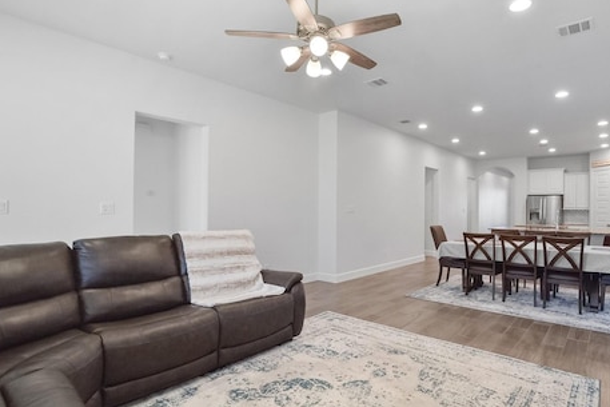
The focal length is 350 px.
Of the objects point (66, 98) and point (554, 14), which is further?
point (66, 98)

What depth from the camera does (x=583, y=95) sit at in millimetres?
4399

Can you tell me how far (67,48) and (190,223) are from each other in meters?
2.27

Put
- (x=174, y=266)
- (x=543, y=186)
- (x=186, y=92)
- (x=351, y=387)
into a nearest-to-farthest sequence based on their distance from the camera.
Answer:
(x=351, y=387)
(x=174, y=266)
(x=186, y=92)
(x=543, y=186)

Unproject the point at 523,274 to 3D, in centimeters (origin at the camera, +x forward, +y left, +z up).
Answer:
(416, -282, -91)

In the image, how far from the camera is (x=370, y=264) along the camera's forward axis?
6419 millimetres

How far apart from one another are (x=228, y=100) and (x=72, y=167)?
200cm

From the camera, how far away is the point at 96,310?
2537 millimetres

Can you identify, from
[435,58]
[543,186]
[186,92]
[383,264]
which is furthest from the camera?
[543,186]

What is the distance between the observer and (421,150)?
7.87m

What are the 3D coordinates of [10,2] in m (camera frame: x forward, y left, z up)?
(3.11, 2.37, 1.64)

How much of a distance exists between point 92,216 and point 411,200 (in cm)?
591

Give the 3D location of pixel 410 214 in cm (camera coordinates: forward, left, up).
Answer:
(749, -238, -23)

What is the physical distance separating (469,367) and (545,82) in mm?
3597

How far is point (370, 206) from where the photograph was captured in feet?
21.1

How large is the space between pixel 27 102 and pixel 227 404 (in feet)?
10.4

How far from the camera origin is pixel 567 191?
8748 mm

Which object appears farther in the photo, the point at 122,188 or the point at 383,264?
the point at 383,264

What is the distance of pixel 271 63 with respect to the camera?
4.03 meters

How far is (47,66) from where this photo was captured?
3514 mm

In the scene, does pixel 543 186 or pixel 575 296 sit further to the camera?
pixel 543 186

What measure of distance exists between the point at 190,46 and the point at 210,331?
2817 mm

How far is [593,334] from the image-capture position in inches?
123
